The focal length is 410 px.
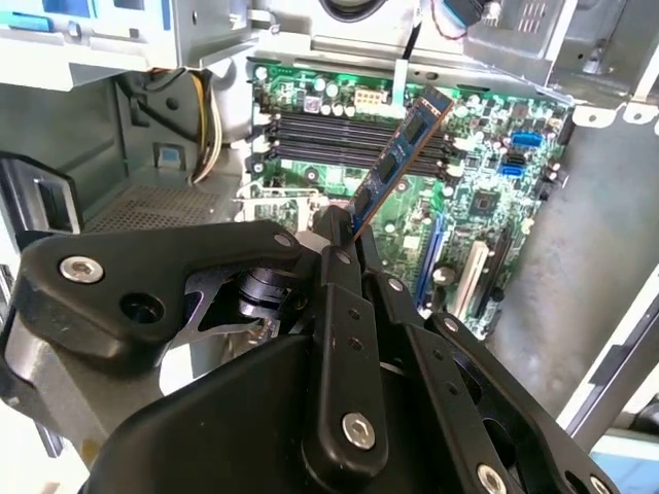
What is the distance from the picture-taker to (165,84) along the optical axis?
31.0 centimetres

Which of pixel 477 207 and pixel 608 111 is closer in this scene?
pixel 608 111

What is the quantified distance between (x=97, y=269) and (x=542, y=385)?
1.124ft

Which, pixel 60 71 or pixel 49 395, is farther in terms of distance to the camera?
pixel 60 71

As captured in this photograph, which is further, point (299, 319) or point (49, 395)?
point (299, 319)

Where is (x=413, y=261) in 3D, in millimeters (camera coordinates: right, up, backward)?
(78, -14, -375)

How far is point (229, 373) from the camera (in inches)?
2.77

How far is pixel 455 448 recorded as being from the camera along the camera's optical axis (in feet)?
0.217

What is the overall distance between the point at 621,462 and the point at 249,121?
56.8 cm

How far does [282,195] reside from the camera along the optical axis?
335 mm

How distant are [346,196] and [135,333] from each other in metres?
0.289

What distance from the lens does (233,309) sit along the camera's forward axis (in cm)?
10.6

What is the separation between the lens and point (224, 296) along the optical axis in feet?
0.345

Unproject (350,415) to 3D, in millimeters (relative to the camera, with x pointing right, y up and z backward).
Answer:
(4, -27, -64)

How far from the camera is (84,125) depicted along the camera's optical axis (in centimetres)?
27.8

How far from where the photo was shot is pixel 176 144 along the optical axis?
33.5 cm

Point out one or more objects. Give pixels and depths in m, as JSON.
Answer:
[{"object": "ram", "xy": [407, 154], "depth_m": 0.134}]

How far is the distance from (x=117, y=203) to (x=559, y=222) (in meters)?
0.332
